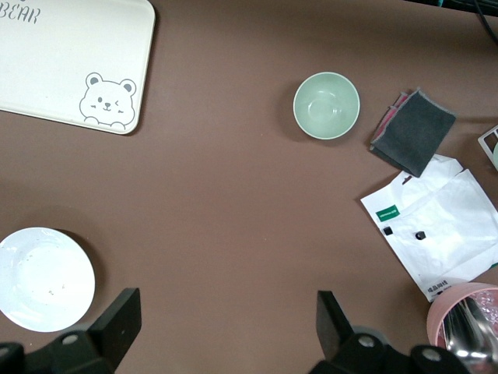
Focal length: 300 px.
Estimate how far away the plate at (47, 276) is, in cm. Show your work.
Real size: about 22.8 cm
Opposite edges: (47, 228), (47, 331)
Size in pixels = 331 - 228 = 103 px
Depth = focal length * real size / size in pixels = 300 * 22.8 / 103 = 66.4 cm
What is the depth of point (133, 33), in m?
0.592
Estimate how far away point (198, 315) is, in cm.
64.8
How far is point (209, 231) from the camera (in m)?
0.628
